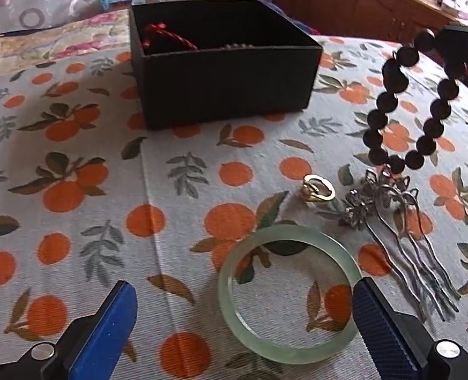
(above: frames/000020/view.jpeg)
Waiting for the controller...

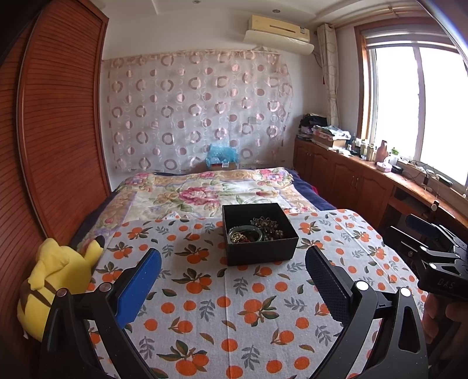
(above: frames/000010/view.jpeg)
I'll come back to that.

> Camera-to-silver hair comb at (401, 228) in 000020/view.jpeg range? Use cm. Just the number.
18.3
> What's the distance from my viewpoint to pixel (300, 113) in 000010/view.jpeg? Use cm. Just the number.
209.4
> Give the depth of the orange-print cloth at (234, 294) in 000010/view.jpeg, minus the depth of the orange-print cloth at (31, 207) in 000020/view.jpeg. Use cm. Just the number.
9.0
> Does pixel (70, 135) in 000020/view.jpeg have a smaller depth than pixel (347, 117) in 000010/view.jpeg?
Yes.
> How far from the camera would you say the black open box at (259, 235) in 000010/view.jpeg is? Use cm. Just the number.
36.4
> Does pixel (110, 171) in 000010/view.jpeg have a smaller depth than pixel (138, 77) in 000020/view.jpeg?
No.
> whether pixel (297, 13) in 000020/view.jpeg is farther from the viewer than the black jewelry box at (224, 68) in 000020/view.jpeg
Yes.
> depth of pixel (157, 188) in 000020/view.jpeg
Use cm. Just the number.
18.7
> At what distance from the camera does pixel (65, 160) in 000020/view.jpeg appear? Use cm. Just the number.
19.7
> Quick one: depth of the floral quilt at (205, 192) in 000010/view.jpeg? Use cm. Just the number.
123.1
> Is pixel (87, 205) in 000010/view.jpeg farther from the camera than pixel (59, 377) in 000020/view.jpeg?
Yes.
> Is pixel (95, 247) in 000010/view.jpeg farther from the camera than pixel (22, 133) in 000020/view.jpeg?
Yes.
